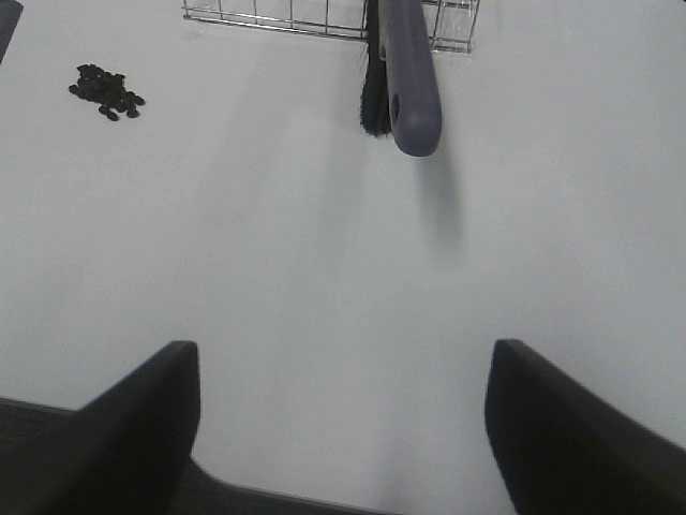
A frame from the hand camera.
Tell me the horizontal and vertical moves to align the end effector with the brush handle at pixel x=414, y=74.
right: 4.5 centimetres / up: 5.0 centimetres

how far till the fingertips are even with the brush handle at pixel x=414, y=74
22.1 centimetres

